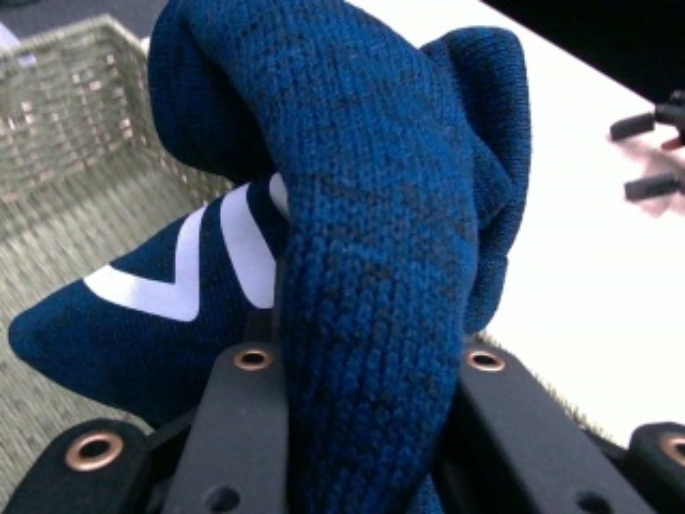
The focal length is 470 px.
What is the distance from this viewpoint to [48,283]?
0.992ft

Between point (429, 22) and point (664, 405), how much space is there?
1.646 feet

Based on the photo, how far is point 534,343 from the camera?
379 millimetres

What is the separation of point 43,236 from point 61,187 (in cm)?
4.8

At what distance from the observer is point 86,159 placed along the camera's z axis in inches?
14.01

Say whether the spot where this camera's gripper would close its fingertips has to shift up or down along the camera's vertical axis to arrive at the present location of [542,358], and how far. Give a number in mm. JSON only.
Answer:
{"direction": "down", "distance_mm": 71}

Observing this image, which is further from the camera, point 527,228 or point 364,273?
point 527,228

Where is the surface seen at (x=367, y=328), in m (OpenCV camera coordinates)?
(0.003, 0.010, 0.068)

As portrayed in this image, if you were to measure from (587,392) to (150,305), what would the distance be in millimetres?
354

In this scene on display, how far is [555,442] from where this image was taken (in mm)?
60

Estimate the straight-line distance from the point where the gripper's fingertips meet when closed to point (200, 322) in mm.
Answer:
36

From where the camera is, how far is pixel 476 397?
69mm

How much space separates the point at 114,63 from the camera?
319 millimetres

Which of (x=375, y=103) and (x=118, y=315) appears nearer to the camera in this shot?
(x=375, y=103)

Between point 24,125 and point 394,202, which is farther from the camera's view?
point 24,125

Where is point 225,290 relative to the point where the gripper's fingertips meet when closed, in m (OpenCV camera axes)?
(-0.029, 0.001, 0.003)

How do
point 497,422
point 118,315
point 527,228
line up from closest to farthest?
point 497,422, point 118,315, point 527,228

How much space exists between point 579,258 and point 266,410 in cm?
44.1

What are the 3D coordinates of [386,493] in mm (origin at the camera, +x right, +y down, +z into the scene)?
(6, 35, 69)

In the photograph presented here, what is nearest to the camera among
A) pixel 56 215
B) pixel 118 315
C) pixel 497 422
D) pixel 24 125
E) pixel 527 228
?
pixel 497 422

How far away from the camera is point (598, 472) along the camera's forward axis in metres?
0.055

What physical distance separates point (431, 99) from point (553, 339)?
350 millimetres

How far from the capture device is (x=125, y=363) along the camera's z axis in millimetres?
124

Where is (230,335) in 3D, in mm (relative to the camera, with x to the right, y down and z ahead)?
(-28, 19, 113)

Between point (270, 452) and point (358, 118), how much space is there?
0.052 meters

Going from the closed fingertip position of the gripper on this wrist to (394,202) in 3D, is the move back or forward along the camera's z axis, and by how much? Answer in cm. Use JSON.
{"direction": "back", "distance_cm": 4.1}

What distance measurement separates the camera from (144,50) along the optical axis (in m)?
0.295
